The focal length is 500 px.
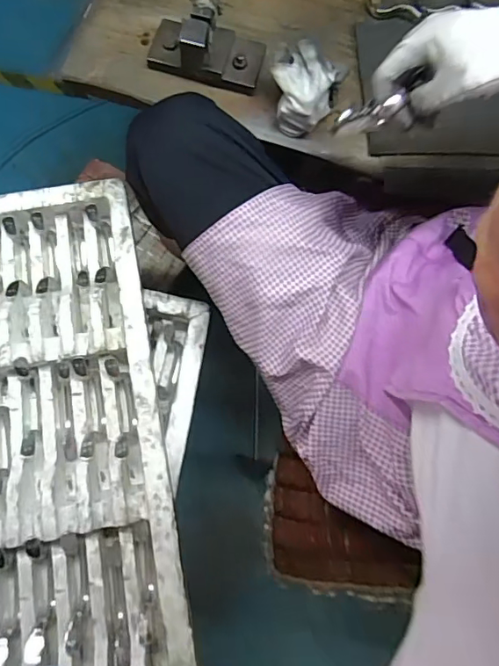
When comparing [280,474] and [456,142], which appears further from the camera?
[280,474]

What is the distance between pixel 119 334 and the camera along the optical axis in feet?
1.819

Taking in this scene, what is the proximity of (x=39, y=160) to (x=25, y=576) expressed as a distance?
1162 mm

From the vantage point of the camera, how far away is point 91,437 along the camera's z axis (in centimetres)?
55.2

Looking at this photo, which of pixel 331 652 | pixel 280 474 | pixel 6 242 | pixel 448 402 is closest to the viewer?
pixel 448 402

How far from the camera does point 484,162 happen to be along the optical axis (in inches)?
22.42

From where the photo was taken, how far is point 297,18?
1.894 feet

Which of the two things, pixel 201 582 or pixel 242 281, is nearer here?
pixel 242 281

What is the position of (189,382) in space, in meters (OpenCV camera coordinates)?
(-0.078, 0.052, 0.636)

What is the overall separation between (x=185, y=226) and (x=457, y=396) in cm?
31.1

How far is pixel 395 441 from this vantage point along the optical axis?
1.601 feet

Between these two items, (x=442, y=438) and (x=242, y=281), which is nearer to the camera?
(x=442, y=438)

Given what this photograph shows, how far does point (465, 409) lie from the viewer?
0.284 metres

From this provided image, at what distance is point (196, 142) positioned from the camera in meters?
0.461

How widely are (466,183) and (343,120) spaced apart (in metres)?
0.222

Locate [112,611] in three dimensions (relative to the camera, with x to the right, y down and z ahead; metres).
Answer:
(-0.145, 0.268, 0.571)

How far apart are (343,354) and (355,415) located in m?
0.058

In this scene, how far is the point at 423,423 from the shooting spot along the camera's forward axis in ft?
1.089

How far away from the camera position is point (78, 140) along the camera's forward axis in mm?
1332

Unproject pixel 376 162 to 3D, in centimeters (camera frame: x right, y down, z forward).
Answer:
(14.4, -19.9, 56.9)

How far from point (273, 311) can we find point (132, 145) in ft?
0.721

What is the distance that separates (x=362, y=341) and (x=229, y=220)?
17.2cm

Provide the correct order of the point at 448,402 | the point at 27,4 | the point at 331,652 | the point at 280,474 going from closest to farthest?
the point at 448,402 → the point at 280,474 → the point at 331,652 → the point at 27,4
